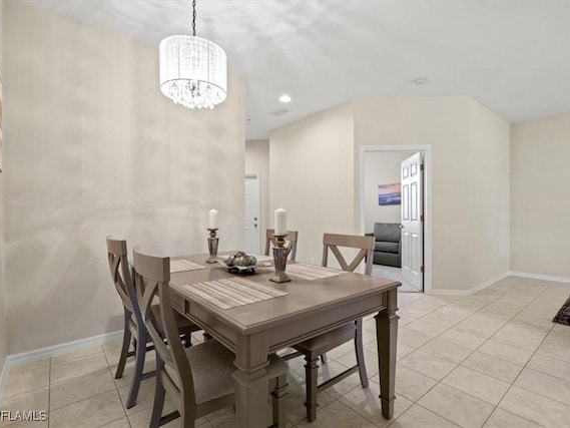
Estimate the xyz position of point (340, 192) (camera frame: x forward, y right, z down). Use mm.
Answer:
(4259, 809, -306)

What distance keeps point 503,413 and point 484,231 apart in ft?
10.5

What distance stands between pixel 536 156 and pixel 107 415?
639 cm

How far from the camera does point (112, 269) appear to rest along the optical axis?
6.05ft

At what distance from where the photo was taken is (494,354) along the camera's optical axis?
2316 millimetres

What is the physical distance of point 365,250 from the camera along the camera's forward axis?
6.55 ft

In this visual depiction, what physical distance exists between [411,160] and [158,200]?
3.51 metres

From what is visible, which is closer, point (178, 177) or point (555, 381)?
point (555, 381)

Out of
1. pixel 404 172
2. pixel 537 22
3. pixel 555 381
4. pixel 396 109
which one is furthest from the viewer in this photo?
pixel 404 172

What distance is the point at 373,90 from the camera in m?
3.76

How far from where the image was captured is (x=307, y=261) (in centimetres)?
490

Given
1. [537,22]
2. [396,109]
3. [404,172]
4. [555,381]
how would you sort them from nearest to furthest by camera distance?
[555,381]
[537,22]
[396,109]
[404,172]

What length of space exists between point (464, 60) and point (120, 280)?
144 inches

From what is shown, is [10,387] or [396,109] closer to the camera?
[10,387]

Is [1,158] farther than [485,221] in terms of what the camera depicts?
No

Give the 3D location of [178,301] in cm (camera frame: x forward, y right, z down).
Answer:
(156, -55, 45)

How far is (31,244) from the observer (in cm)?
231

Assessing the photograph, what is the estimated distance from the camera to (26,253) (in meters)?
2.30

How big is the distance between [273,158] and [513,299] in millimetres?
4259

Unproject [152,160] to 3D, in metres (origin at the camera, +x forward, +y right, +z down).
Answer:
(2.84, -1.24, -0.50)

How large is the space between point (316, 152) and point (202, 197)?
7.17 ft

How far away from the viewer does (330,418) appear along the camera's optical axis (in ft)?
5.36

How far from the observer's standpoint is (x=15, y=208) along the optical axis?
2255 mm
